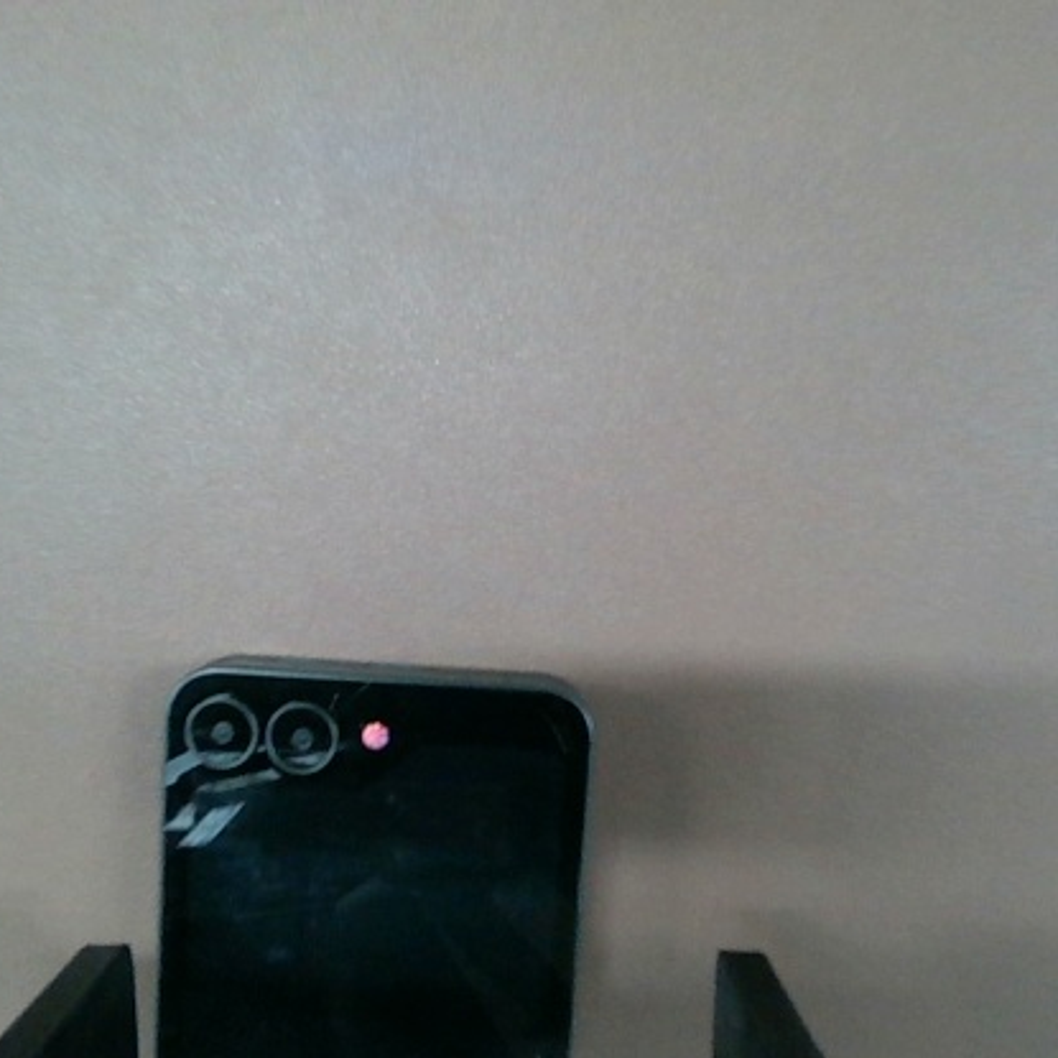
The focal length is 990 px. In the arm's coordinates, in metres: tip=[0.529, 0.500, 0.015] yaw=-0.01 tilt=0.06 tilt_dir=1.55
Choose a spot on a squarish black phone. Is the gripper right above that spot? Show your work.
Squarish black phone: pixel (370, 893)
Going straight down, the gripper lands at: (433, 974)
Error right in the image ≈ -0.010 m
Error up in the image ≈ 0.015 m
Image right, in the arm's axes = (cos(yaw), sin(yaw)) = (cos(-0.01), sin(-0.01)) = (1.000, -0.010)
Image up, in the arm's axes = (-sin(yaw), cos(yaw)) = (0.010, 1.000)
Move = error right × image right + error up × image up = -0.010 × (1.000, -0.010) + 0.015 × (0.010, 1.000) = (-0.010, 0.015) m
New position = tip + move = (0.529, 0.500) + (-0.010, 0.015) = (0.519, 0.515) m
Distance to move = √((-0.010)² + 0.015²) = 0.018 m
Lined up (within 0.02 m)? 0.018 < 0.02, so yes
